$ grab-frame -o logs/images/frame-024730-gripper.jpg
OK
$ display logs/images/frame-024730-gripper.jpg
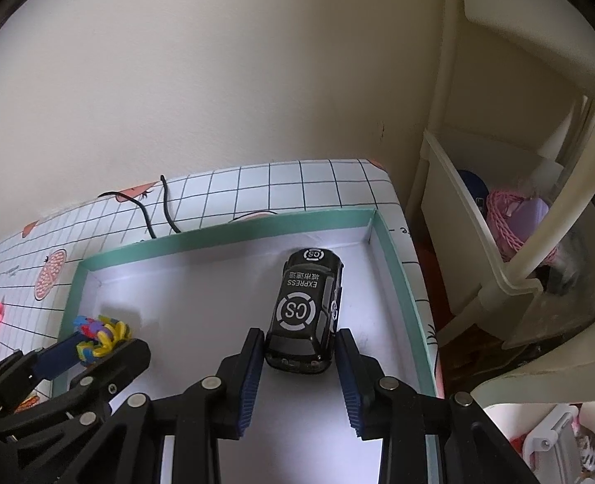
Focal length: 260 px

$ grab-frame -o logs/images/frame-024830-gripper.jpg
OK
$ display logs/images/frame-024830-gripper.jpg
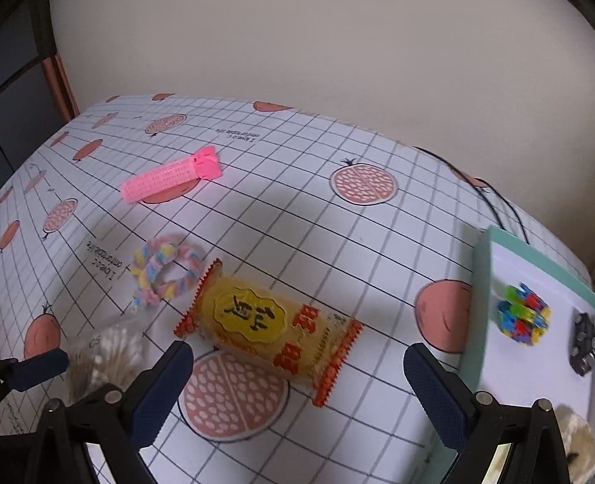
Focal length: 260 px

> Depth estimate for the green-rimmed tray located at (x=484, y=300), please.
The depth is 5.4 in.
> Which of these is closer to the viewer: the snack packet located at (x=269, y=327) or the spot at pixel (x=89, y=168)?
Should be the snack packet located at (x=269, y=327).
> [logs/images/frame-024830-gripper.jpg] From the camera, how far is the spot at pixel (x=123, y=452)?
About 1.3 in from the camera.
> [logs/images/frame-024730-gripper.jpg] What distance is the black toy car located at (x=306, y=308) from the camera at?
About 4.1 in from the camera.
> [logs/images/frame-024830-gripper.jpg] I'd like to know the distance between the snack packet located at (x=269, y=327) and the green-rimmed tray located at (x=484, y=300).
Somewhere around 5.7 in.
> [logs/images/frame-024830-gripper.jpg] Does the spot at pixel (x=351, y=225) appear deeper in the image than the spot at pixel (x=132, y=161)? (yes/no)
No.
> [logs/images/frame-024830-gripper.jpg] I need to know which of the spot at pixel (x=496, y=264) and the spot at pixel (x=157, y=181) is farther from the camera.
The spot at pixel (x=157, y=181) is further away.
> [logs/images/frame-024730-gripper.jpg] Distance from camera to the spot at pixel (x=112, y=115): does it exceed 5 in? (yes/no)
Yes.
